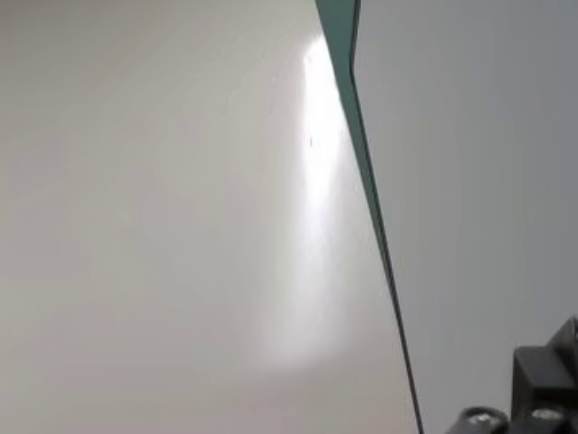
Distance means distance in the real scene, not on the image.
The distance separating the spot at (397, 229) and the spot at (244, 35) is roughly 0.92 m.
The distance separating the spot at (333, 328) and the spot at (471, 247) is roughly 0.81 m.
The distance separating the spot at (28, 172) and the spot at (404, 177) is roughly 0.93 m.
